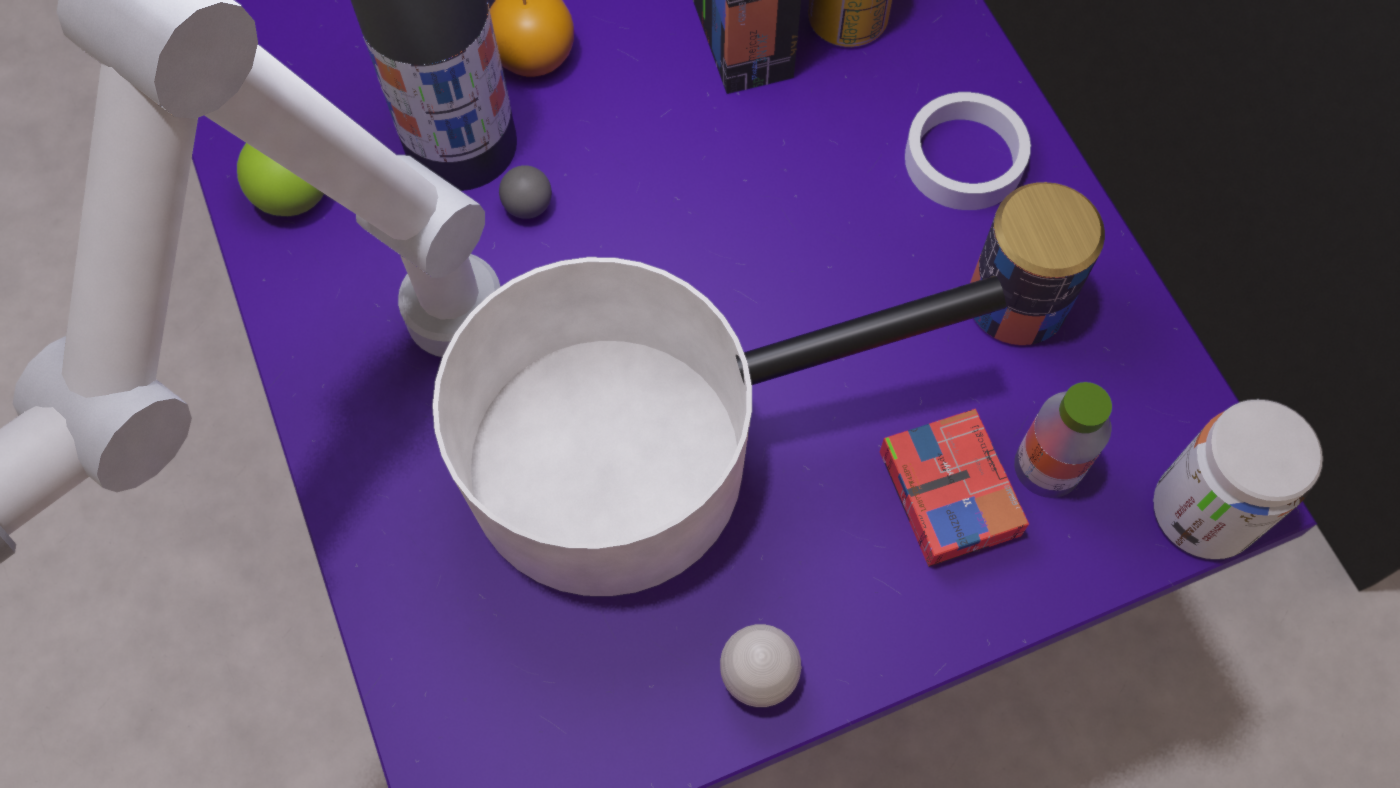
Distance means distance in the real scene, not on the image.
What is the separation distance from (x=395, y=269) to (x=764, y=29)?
33.2cm

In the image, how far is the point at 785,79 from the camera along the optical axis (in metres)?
1.084

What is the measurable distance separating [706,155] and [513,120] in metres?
0.153

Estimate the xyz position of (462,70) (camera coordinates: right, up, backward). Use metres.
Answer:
(-0.162, 0.221, -0.922)

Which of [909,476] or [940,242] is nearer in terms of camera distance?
[909,476]

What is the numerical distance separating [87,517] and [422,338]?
32.33 inches

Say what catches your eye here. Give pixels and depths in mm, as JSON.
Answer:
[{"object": "jar", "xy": [1237, 479], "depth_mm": 820}]

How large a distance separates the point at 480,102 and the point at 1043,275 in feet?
1.350

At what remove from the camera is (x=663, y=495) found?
0.937 metres

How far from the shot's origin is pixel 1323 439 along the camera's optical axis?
1489mm

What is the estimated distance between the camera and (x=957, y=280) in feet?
3.314

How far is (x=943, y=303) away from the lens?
846 mm

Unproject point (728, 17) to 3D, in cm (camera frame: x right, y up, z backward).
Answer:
(2.1, 27.8, -99.5)

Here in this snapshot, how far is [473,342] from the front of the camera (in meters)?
0.889

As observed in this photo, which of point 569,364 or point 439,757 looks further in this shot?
point 569,364

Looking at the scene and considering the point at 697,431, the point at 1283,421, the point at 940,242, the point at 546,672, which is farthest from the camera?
the point at 940,242

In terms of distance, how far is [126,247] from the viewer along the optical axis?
2.018 feet

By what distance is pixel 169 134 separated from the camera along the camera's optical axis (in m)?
0.598
